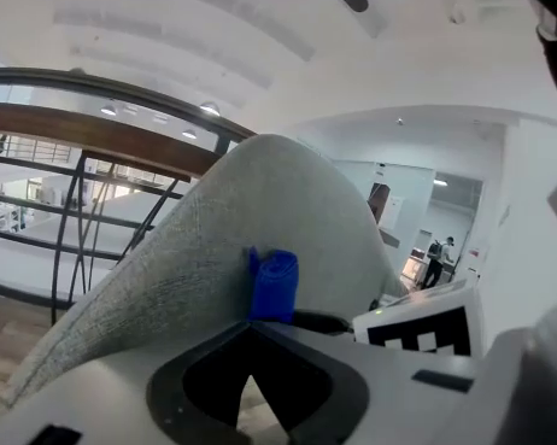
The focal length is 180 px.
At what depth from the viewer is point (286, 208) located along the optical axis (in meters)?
0.197

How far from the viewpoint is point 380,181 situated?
1.839 m

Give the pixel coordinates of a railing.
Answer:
(37, 133)

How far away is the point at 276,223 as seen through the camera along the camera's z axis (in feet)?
0.616

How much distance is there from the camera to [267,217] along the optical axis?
175 millimetres

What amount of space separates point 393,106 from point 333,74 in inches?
55.48

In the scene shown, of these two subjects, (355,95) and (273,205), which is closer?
(273,205)

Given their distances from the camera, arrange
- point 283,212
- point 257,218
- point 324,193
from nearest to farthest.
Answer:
point 257,218
point 283,212
point 324,193

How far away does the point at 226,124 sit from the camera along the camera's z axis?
0.780 m

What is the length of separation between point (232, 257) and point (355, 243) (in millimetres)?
209

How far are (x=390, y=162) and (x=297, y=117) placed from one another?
2.119 meters

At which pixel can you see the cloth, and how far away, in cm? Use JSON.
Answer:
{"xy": [273, 287], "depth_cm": 16.8}

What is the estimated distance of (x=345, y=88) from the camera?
2.301 metres

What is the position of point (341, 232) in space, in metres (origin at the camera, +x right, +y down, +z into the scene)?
(0.092, 0.013, 0.266)

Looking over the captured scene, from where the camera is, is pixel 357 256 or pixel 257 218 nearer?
pixel 257 218

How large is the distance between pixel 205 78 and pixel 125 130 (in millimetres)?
5558

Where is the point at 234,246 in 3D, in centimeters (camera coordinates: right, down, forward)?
(-3.5, 1.9, 14.3)

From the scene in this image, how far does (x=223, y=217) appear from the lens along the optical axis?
0.134 m

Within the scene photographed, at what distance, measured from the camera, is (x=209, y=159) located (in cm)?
17.7
